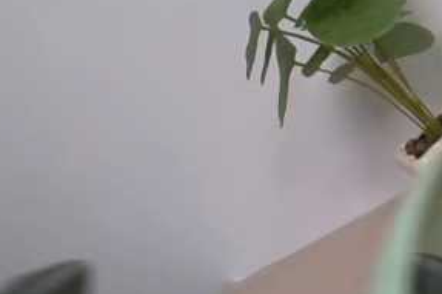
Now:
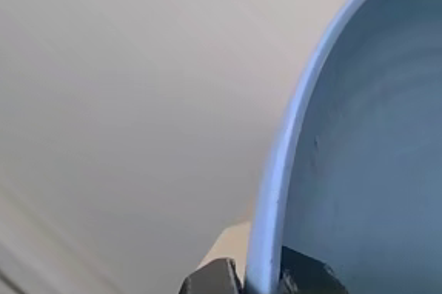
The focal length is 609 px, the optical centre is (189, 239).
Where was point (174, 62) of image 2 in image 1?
[116, 224]
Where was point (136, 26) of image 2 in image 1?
[81, 194]
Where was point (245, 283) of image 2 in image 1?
on the gripper
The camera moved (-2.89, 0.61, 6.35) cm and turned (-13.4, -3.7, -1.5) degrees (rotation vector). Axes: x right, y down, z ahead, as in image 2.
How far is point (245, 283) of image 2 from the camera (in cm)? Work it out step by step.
Match in image 1: it moves with the camera, so can't triangulate
Estimated depth ≈ 8.5 cm
